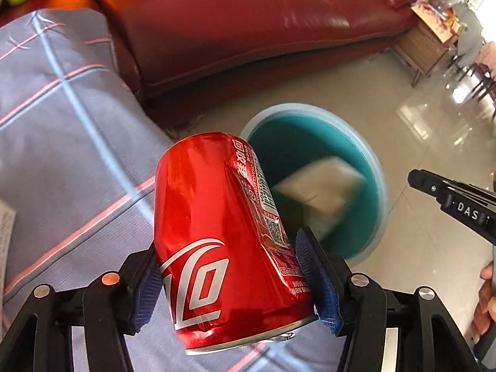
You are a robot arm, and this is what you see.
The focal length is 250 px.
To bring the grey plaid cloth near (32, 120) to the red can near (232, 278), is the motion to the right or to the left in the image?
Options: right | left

right

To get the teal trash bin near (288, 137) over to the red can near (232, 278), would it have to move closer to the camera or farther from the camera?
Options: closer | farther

closer

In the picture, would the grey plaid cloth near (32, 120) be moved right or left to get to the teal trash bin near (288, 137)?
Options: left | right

right

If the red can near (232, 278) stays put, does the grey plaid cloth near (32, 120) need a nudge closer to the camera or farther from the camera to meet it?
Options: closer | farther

closer

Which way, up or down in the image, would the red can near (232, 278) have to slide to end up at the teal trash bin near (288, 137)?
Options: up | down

up

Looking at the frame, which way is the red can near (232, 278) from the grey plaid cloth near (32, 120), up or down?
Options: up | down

down

